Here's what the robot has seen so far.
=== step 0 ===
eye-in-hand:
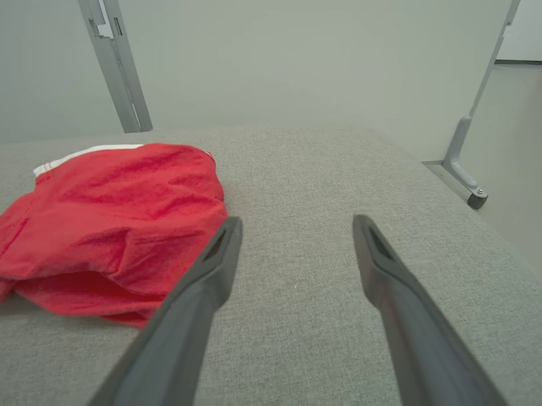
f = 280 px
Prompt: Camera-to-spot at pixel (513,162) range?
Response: approx. 1.618 m

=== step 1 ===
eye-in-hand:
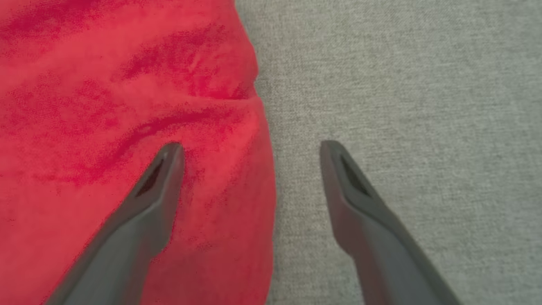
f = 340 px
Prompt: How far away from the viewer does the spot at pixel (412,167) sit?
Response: approx. 0.137 m

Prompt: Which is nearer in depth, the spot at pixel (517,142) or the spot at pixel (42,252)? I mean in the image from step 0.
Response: the spot at pixel (42,252)

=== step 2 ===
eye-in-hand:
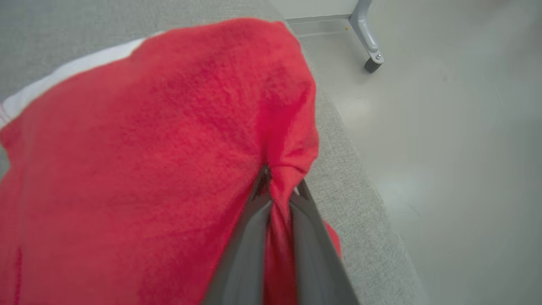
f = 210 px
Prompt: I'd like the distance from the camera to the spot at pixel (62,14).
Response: approx. 0.172 m

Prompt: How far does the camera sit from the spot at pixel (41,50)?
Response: approx. 0.155 m

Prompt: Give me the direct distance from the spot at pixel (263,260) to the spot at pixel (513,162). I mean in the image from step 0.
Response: approx. 2.082 m

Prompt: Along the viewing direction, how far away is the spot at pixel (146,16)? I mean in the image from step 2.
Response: approx. 0.190 m

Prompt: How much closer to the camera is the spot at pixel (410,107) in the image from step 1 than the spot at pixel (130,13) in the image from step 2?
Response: 0.044 m

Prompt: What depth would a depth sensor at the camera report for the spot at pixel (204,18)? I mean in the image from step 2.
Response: approx. 0.208 m

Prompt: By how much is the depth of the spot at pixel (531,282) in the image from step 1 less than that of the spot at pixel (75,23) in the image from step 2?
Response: 0.045 m

